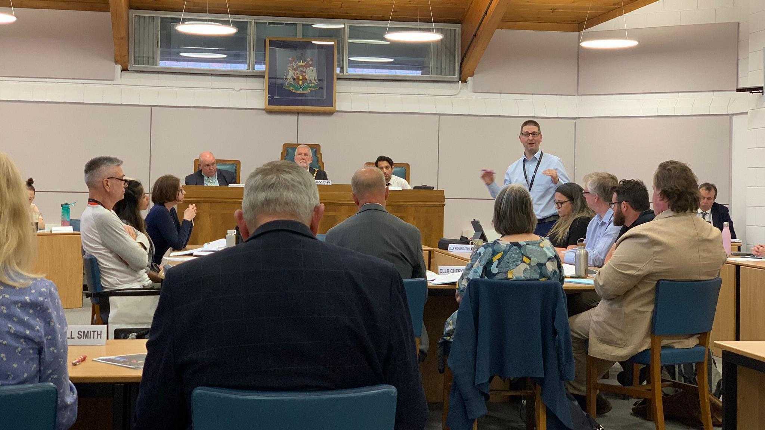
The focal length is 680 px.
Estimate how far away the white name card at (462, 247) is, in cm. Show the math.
Edge pixels: (447, 248), (472, 249)
True size ≈ 19.1 cm
Apparent size = √((472 − 447)² + (249 − 248)²) = 25 px
Distance = focal length × true size ÷ apparent size = 680 × 19.1 ÷ 25 = 519.5 cm
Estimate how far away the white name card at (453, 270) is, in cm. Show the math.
Edge pixels: (438, 270), (463, 270)
True size ≈ 15.5 cm
Apparent size = 463 − 438 = 25 px
Distance = focal length × true size ÷ apparent size = 680 × 15.5 ÷ 25 = 421.6 cm
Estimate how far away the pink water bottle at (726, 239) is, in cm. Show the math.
Edge pixels: (724, 222), (728, 255)
True size ≈ 27.7 cm
Apparent size = √((728 − 724)² + (255 − 222)²) = 33 px
Distance = focal length × true size ÷ apparent size = 680 × 27.7 ÷ 33 = 570.8 cm
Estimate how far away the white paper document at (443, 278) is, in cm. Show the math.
Edge pixels: (428, 280), (460, 277)
True size ≈ 18.4 cm
Apparent size = √((460 − 428)² + (280 − 277)²) = 32 px
Distance = focal length × true size ÷ apparent size = 680 × 18.4 ÷ 32 = 391.0 cm
